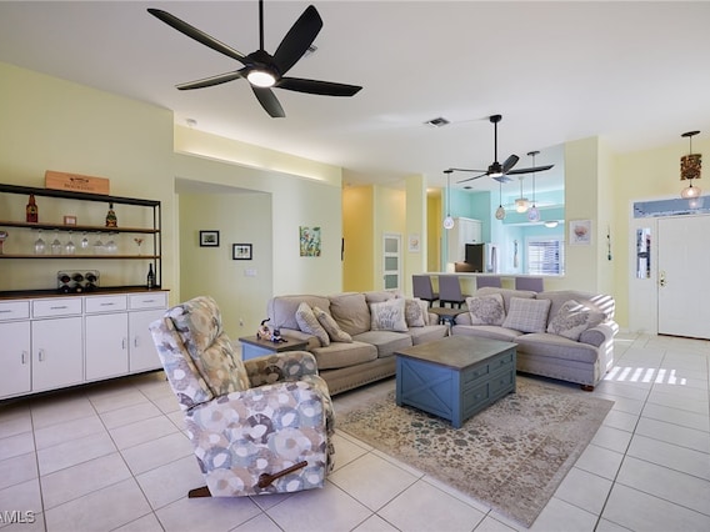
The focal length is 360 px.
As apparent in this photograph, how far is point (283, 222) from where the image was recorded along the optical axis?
5.95m

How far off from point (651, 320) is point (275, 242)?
6.46 m

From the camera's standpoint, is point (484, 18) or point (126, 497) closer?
point (126, 497)

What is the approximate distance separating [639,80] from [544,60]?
4.14 feet

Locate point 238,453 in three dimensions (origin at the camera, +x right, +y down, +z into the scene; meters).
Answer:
(-0.62, 0.99, 1.89)

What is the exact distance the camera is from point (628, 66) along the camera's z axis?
348cm

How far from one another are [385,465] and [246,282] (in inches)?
165

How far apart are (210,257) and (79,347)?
2.55 metres

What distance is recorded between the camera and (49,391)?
3203 millimetres

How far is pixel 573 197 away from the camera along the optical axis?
222 inches

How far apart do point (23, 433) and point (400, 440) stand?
2901 millimetres

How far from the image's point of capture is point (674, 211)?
19.7 feet

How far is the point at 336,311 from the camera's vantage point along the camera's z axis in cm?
418

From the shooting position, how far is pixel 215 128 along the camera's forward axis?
196 inches

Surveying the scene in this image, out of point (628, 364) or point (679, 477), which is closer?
point (679, 477)

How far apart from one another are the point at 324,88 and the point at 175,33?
1426 millimetres

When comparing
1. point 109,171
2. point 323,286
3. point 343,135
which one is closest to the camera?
point 109,171

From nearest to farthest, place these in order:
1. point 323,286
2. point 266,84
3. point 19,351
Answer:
point 266,84, point 19,351, point 323,286

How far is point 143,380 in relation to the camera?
403cm

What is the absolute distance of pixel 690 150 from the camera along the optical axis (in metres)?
5.76

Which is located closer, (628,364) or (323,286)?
(628,364)

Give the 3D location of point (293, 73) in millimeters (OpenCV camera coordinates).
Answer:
(-626, -1943, 3606)

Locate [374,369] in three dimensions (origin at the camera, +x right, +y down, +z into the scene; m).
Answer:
(0.20, 1.08, 3.76)
